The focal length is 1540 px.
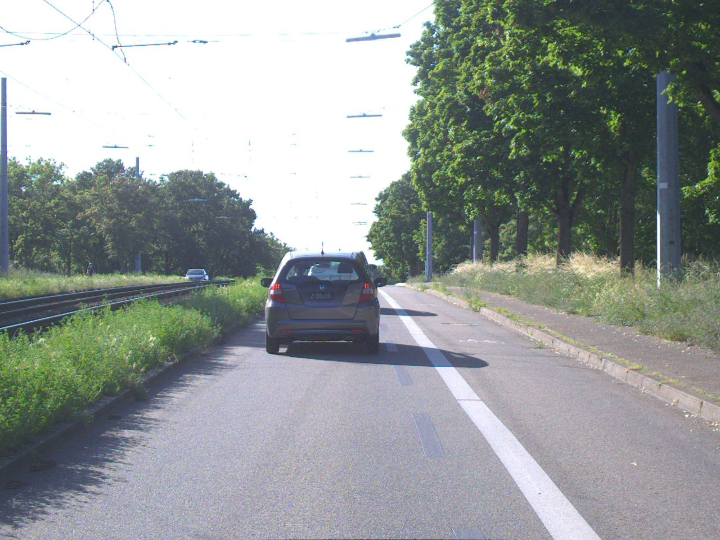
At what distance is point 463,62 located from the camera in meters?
49.7

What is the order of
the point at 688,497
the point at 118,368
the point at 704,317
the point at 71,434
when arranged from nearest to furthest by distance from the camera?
the point at 688,497 → the point at 71,434 → the point at 118,368 → the point at 704,317

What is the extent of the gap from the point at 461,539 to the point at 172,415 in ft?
20.7

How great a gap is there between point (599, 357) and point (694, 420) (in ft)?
25.0

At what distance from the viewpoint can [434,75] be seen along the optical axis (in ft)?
192

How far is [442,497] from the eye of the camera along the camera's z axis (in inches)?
373

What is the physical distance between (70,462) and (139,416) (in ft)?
10.1

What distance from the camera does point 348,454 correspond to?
37.7 feet

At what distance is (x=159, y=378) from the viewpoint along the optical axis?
16.5 m

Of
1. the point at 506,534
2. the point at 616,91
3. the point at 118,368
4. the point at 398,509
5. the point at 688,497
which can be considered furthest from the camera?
the point at 616,91

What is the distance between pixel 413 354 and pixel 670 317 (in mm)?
4991

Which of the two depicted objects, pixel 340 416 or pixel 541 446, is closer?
pixel 541 446

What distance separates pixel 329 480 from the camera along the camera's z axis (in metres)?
10.2

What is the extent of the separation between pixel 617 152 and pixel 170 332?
1893cm

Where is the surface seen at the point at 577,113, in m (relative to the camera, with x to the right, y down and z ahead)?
(5.18, -3.71, 36.64)

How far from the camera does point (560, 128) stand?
3417 cm

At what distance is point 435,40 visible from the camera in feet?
192

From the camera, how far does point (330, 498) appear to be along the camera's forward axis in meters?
9.48

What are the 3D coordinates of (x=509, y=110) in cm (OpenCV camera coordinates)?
(368, -392, 3797)

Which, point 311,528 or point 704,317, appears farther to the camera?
point 704,317

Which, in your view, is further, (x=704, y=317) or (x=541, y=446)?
(x=704, y=317)

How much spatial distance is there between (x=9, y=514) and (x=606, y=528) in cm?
340

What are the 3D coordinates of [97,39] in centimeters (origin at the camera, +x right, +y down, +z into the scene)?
(-551, -482, 3245)
